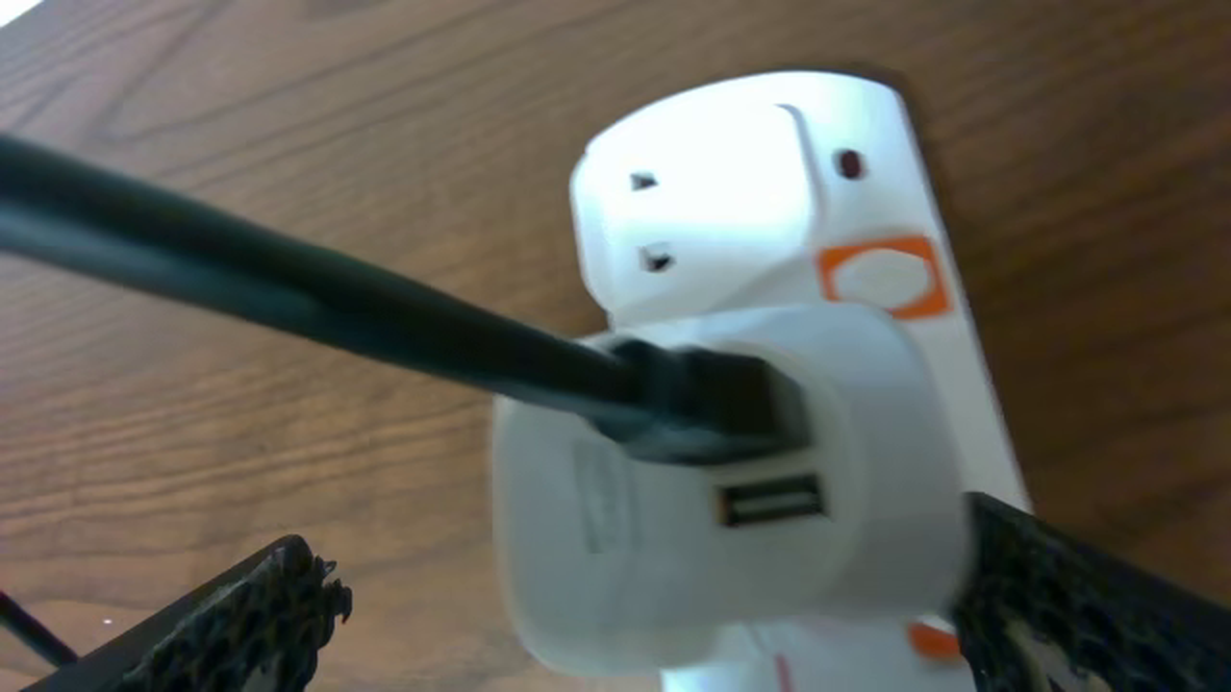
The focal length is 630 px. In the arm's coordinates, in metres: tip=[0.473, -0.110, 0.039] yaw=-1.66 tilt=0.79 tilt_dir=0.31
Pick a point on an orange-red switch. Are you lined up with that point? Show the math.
Orange-red switch: at (883, 273)
Where the gripper would land, going straight down: (608, 571)
Offset right in the picture ~ 0.045 m
Offset up in the picture ~ 0.051 m
Picture right, in the arm's axes = (cos(yaw), sin(yaw)) = (cos(-1.66), sin(-1.66)) = (-0.089, -0.996)
Picture up, in the arm's axes = (-sin(yaw), cos(yaw)) = (0.996, -0.089)
Move = offset right * picture right + offset up * picture up = 0.045 * (-0.089, -0.996) + 0.051 * (0.996, -0.089) = (0.047, -0.049) m
Goal = tip + move = (0.473, -0.110) + (0.047, -0.049) = (0.520, -0.159) m
Length of the move = sqrt(0.047**2 + (-0.049)**2) = 0.068 m
Lined up (within 0.02 m)? 0.068 >= 0.02, so no
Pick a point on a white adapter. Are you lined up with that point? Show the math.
White adapter: at (672, 510)
Where the gripper would land, going straight down: (608, 571)
Offset right in the picture ~ 0.013 m
Offset up in the picture ~ 0.009 m
Picture right, in the arm's axes = (cos(yaw), sin(yaw)) = (cos(-1.66), sin(-1.66)) = (-0.089, -0.996)
Picture up, in the arm's axes = (-sin(yaw), cos(yaw)) = (0.996, -0.089)
Move = offset right * picture right + offset up * picture up = 0.013 * (-0.089, -0.996) + 0.009 * (0.996, -0.089) = (0.008, -0.014) m
Goal = tip + move = (0.473, -0.110) + (0.008, -0.014) = (0.481, -0.124) m
Length of the move = sqrt(0.008**2 + (-0.014)**2) = 0.016 m
Lined up (within 0.02 m)? 0.016 < 0.02, so yes
